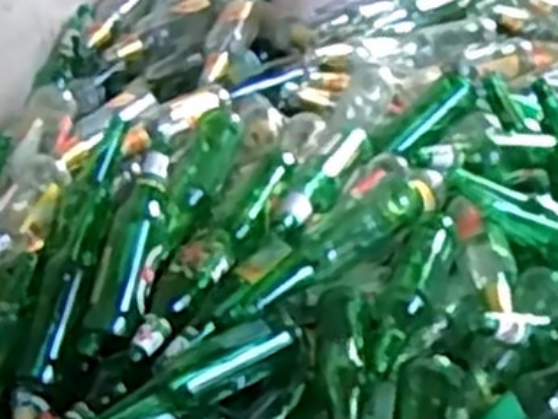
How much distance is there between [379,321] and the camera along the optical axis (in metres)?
1.21

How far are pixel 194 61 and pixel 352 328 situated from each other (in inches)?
27.97

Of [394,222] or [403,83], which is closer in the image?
[394,222]

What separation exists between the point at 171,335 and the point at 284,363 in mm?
143

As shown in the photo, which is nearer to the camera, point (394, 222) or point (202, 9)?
point (394, 222)

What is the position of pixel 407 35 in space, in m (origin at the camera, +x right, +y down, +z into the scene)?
(0.212, -0.287, 1.765)

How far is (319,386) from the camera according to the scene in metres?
1.17

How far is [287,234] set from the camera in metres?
1.23

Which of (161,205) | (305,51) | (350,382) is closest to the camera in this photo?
(350,382)

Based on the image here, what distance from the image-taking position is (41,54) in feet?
5.76

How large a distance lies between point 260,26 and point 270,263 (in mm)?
627

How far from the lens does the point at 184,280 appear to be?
48.58 inches

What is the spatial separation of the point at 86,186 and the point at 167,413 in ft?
1.15

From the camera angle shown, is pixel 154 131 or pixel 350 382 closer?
pixel 350 382

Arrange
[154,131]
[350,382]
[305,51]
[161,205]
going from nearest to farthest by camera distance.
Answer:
[350,382] → [161,205] → [154,131] → [305,51]

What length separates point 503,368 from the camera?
117.1 cm

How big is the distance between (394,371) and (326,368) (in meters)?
0.08

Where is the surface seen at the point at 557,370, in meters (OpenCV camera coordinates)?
(0.292, 0.170, 1.115)

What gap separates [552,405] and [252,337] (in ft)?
1.07

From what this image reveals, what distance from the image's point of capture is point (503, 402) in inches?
45.32

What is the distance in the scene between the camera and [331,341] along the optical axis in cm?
121.3

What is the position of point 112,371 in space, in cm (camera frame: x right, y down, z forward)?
(-19.8, 19.3, 122.4)

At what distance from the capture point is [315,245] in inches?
48.65
